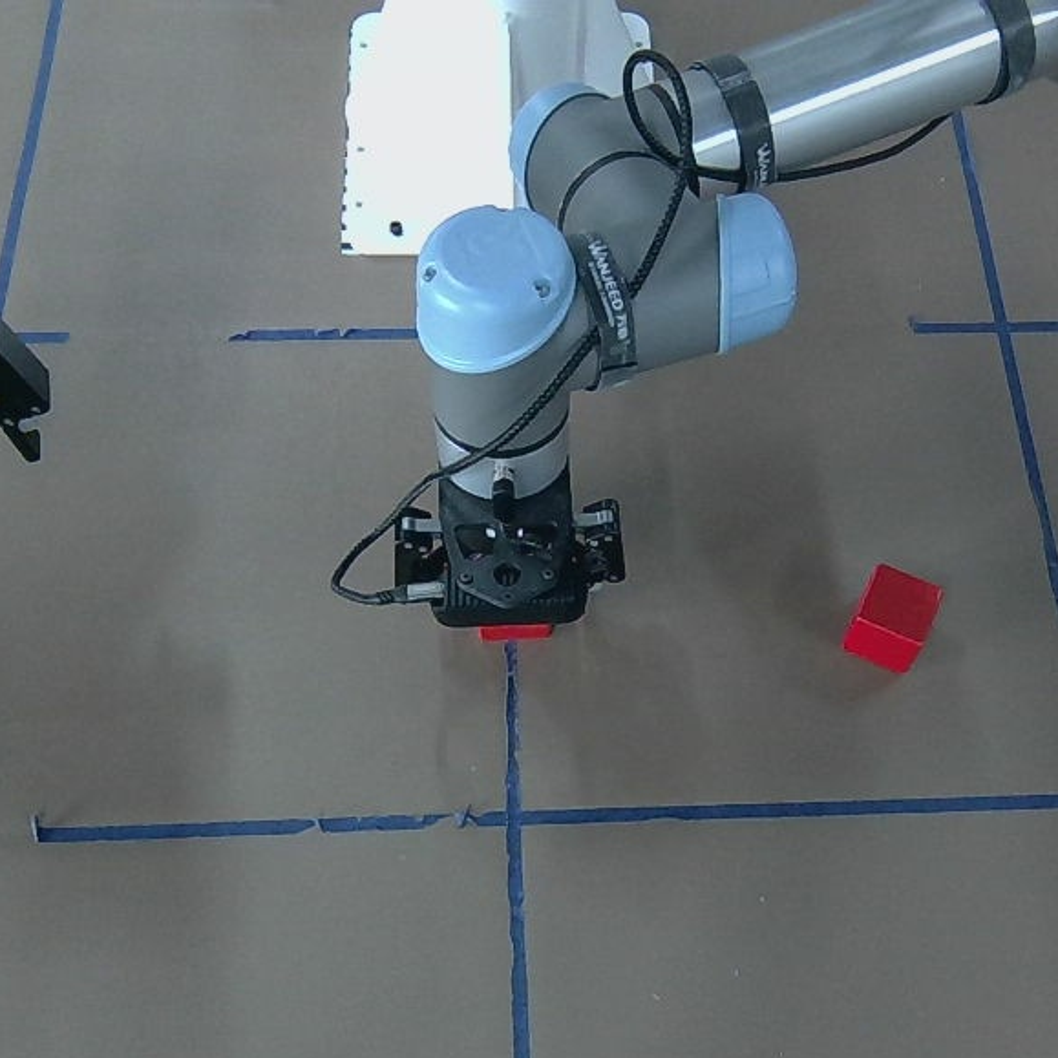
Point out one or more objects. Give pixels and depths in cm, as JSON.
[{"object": "red block tilted", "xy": [890, 627], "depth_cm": 84.9}]
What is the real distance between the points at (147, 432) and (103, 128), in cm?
31.7
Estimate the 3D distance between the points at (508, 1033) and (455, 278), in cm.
45.0
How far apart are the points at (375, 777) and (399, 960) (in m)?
0.124
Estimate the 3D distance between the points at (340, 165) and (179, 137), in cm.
14.1
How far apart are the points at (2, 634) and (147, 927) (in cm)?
24.0
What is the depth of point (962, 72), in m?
0.741
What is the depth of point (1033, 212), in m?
1.071
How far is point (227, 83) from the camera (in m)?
1.090
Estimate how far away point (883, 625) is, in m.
0.849
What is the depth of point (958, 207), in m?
1.069
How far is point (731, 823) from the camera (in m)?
0.840
